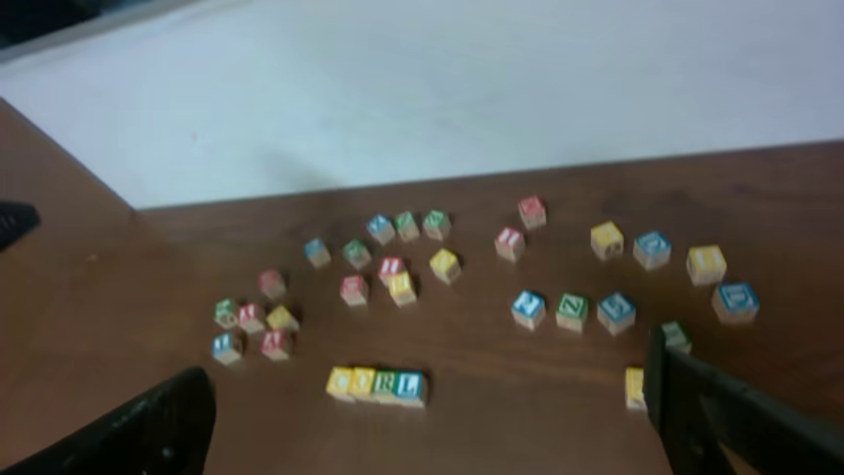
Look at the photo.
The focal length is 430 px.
Prompt: To tow the pale yellow cube at (361,374) over to the yellow-topped cube at (608,238), which way should the robot drag it, left or right?
Response: right

Prompt: To approach the yellow-topped cube at (608,238) from the side away from the pale yellow cube at (361,374), do I come in from the left or right, in the camera view?
Response: right

Prompt: Ignoring the half of the frame that the red-lettered cube at (251,317) is missing from, which half remains to look at, left or right?
Response: left

